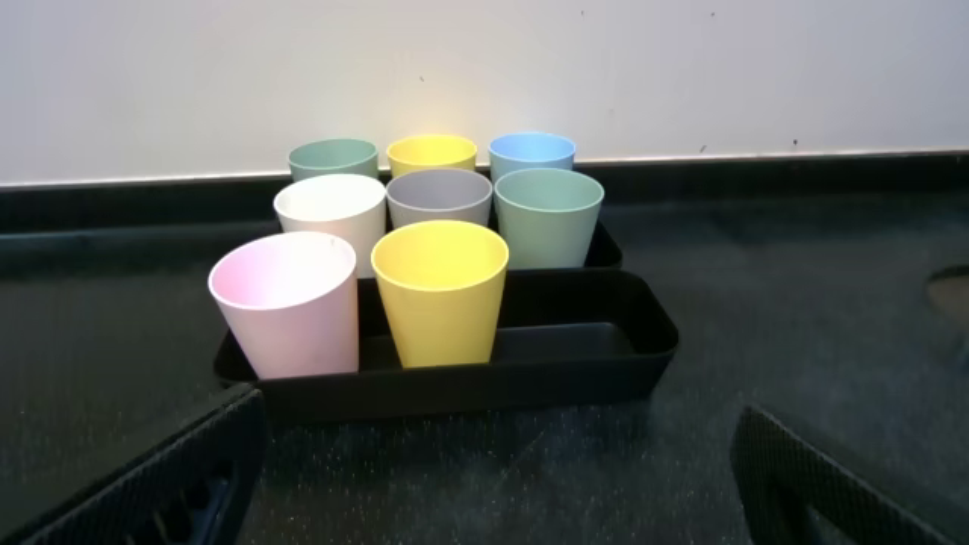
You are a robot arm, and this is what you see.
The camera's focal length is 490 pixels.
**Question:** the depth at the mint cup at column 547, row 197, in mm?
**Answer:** About 375 millimetres from the camera.

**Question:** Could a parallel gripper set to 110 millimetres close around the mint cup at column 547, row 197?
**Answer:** Yes

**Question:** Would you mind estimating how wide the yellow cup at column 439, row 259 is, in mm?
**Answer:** My estimate is 63 millimetres.

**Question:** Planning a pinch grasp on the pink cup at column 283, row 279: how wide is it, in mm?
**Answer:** Around 66 millimetres across.

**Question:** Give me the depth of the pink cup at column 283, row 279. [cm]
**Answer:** Around 28.8 centimetres.

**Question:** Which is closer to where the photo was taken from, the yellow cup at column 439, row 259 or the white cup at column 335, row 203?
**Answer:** Pretty sure it's the yellow cup.

